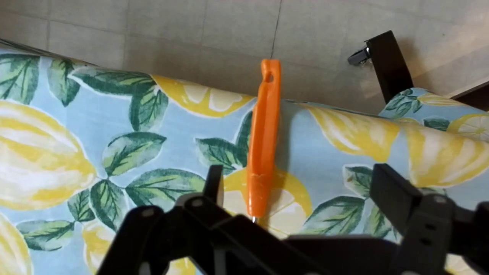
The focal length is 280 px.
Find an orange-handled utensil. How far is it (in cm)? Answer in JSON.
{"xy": [260, 166], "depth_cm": 18.0}
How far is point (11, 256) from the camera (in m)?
0.187
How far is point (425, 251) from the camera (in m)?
0.079
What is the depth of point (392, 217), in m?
0.136
